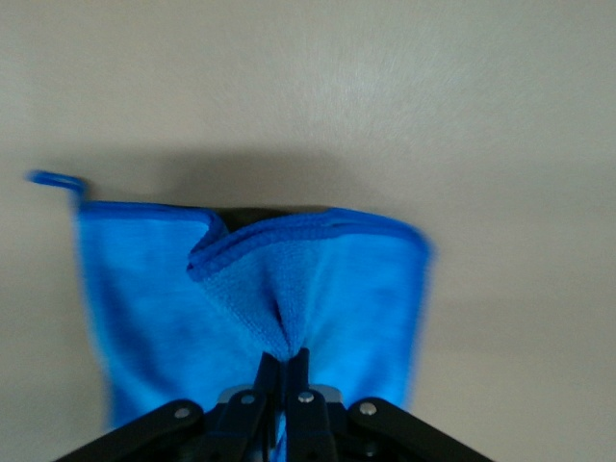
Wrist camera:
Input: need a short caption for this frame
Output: Gripper pinching a blue cloth
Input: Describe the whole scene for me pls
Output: A black gripper at the bottom of the frame is pinching a blue cloth with darker blue edging and a small loop at one corner. The cloth is bunched where the jaws close on it. Behind it is a plain beige-grey surface with a soft shadow above the cloth.
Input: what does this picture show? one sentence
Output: A black two-jaw gripper holds a folded blue cloth in front of a plain beige-grey surface.
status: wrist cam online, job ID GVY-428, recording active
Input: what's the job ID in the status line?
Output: The job ID is GVY-428.
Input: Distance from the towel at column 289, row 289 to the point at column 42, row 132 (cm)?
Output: Around 15.2 centimetres.
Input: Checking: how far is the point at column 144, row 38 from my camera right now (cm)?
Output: Around 17.9 centimetres.
